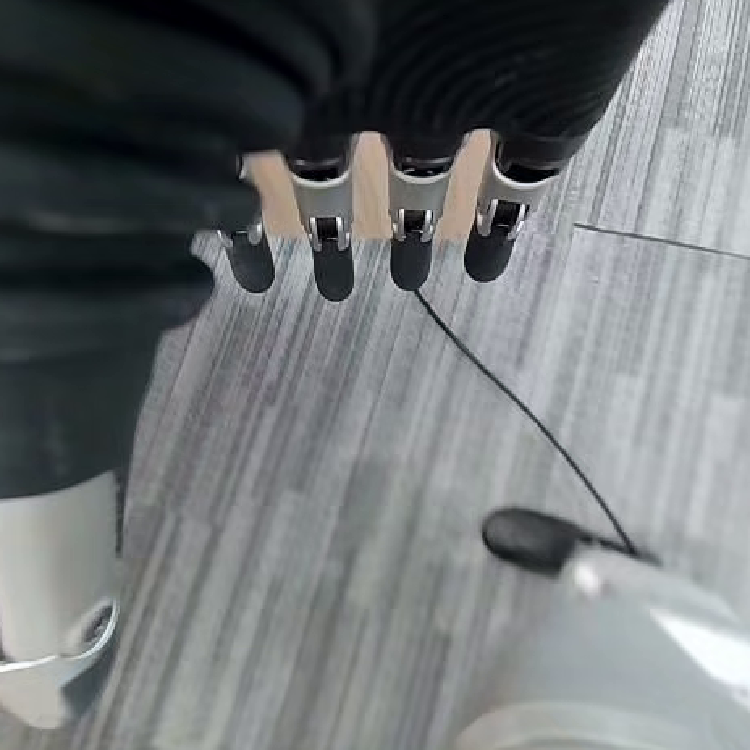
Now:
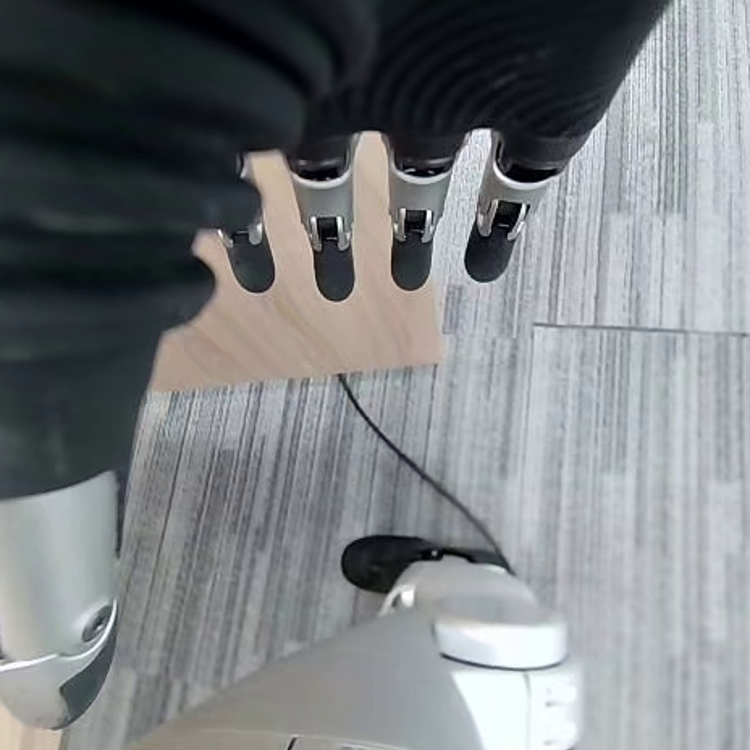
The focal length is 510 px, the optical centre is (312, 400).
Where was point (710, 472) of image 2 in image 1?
[717, 386]
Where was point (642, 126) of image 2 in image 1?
[711, 49]
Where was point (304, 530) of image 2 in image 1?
[316, 393]
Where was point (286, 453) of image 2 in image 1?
[308, 318]
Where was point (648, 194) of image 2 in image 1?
[707, 115]
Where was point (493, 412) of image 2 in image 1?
[519, 305]
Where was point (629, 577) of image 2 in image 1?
[622, 472]
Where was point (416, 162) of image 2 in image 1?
on the gripper
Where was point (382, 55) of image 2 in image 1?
on the gripper
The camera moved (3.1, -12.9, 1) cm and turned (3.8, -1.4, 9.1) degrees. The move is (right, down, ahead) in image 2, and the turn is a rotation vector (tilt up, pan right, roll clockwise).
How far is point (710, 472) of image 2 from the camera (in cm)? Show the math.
In image 1: (717, 386)
Lens distortion: small
With the camera's turn undone = (717, 386) rotated by (-3.8, 1.4, -9.1) degrees = (731, 354)
Disparity in y = 354 - 472 = -118 px
Pixels from centre = 354 - 400 = -46 px
Depth = (focal length × move down - pixels from centre × move ahead) / disparity = (510 × (-12.9) - (-46) × 1) / (-118) = (-6579 - (-46)) / (-118) = -6533 / (-118) = 55.4 cm
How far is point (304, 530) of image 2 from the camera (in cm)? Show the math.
In image 1: (316, 393)
Lens distortion: small
With the camera's turn undone = (316, 393) rotated by (-3.8, 1.4, -9.1) degrees = (330, 425)
Disparity in y = 425 - 530 = -105 px
Pixels from centre = 425 - 400 = 25 px
Depth = (focal length × move down - pixels from centre × move ahead) / disparity = (510 × (-12.9) - 25 × 1) / (-105) = (-6579 - 25) / (-105) = -6604 / (-105) = 62.9 cm
